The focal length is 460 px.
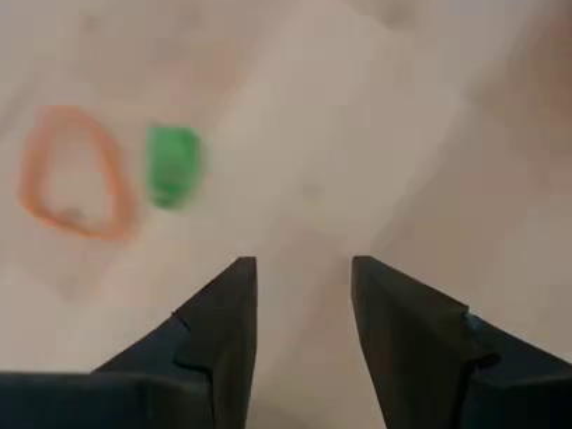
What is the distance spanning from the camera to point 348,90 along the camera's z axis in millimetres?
212

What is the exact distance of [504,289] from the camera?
20.5cm

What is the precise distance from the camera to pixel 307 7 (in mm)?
215

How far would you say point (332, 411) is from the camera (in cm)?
20.7

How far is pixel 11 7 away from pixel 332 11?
0.17 meters

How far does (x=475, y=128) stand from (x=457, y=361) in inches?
6.65

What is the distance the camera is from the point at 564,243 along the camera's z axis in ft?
0.67

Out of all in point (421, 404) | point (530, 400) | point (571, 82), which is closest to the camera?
point (530, 400)

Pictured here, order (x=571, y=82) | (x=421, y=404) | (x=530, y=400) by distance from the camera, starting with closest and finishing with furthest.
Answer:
(x=530, y=400) < (x=421, y=404) < (x=571, y=82)

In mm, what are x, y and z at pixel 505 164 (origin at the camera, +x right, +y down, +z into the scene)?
(98, -22, 207)

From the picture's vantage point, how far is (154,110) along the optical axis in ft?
0.71

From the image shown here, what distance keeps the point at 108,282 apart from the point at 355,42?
164 millimetres

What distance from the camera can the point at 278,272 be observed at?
0.691ft

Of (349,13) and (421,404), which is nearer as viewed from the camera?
(421,404)

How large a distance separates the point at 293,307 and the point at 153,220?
7.8 centimetres

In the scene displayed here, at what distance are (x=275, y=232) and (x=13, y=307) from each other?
0.14 metres

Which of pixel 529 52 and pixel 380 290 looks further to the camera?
pixel 529 52

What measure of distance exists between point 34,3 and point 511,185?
0.817ft

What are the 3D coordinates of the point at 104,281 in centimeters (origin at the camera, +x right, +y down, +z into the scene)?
(-8.8, 3.2, 21.5)

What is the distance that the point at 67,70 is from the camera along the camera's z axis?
220 millimetres

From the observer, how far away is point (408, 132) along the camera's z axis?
0.689ft

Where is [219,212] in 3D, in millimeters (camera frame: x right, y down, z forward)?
(-32, -1, 213)

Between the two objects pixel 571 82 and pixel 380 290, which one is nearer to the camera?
pixel 380 290
